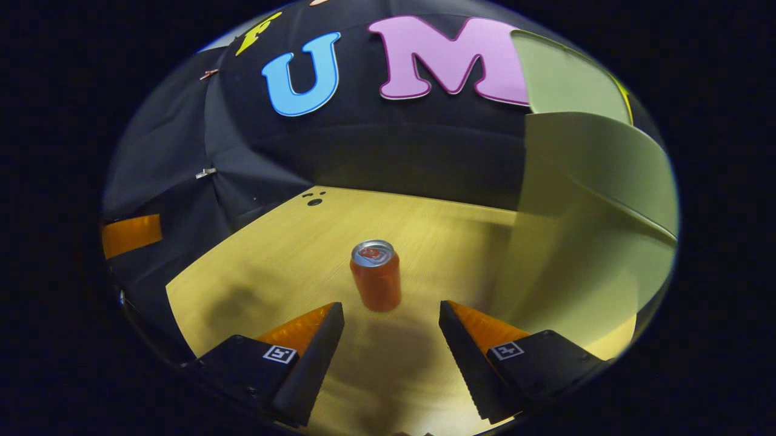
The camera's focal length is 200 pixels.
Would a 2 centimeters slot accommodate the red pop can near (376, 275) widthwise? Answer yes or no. No
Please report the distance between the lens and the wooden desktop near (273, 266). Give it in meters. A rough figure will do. ~0.37 meters
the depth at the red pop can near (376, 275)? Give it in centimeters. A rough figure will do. ~22 centimeters
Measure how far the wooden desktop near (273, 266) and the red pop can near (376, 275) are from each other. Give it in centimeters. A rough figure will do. ~29 centimeters
